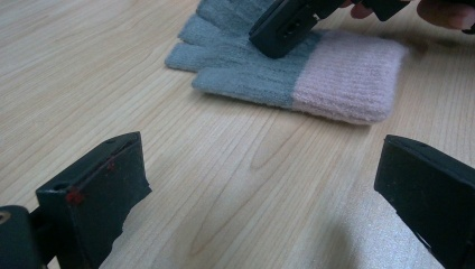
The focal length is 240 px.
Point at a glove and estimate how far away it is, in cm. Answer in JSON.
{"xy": [307, 79], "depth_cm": 14.6}
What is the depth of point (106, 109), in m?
0.164
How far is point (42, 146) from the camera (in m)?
0.147
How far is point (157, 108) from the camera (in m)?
0.161
